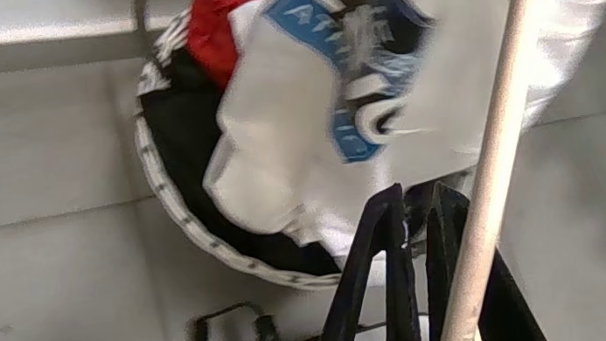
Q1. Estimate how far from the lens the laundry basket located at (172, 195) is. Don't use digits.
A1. sixty centimetres

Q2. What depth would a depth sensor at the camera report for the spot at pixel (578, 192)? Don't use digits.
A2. one hundred ten centimetres

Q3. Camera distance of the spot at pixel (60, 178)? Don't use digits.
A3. ninety-two centimetres

